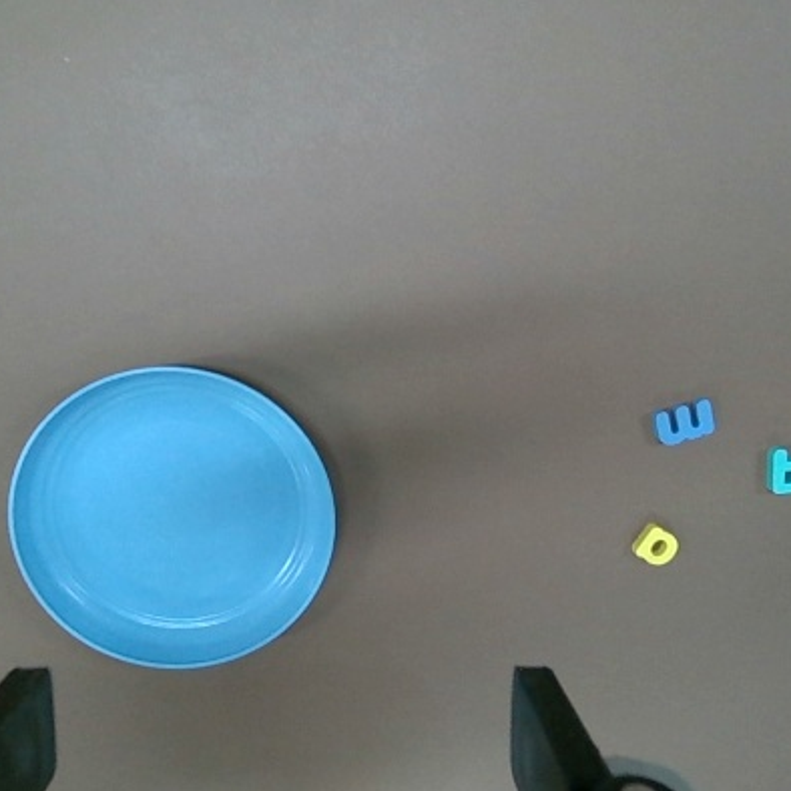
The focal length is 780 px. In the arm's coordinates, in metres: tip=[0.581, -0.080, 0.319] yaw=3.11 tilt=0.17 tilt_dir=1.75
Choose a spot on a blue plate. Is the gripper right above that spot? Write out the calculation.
Blue plate: at (173, 512)
Where the gripper would land: (296, 356)
Offset right in the image ≈ -0.081 m
Offset up in the image ≈ -0.098 m
Image right, in the arm's axes = (cos(yaw), sin(yaw)) = (cos(3.11), sin(3.11)) = (-1.000, 0.032)
Image up, in the arm's axes = (-sin(yaw), cos(yaw)) = (-0.032, -1.000)
Move = offset right × image right + offset up × image up = -0.081 × (-1.000, 0.032) + (-0.098) × (-0.032, -1.000) = (0.084, 0.095) m
Goal = tip + move = (0.581, -0.080) + (0.084, 0.095) = (0.665, 0.015) m
Length of the move = √(0.084² + 0.095²) = 0.127 m
Lined up (within 0.02 m)? 0.127 ≥ 0.02, so no
